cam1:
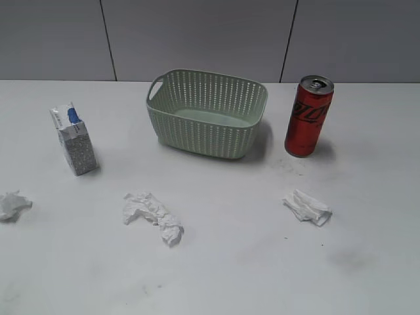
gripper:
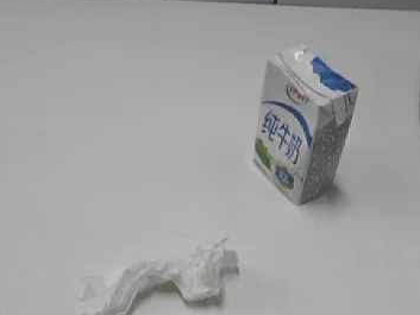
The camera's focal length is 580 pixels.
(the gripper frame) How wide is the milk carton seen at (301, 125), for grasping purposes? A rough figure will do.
About 7 cm.
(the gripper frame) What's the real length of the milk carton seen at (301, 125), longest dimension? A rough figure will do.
About 11 cm.
